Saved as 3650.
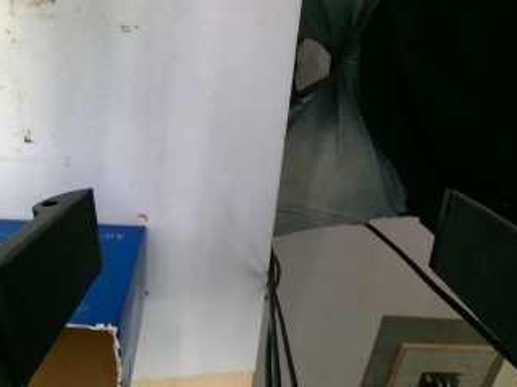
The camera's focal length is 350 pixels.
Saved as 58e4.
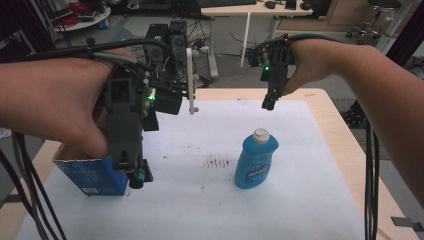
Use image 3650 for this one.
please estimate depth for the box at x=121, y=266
roughly 297 millimetres
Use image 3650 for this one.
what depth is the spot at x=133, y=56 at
roughly 326 millimetres
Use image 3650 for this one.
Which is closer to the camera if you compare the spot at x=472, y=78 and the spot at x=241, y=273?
the spot at x=472, y=78
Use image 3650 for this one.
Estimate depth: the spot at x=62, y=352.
roughly 320 millimetres
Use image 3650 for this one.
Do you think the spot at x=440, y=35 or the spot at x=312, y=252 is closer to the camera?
the spot at x=440, y=35
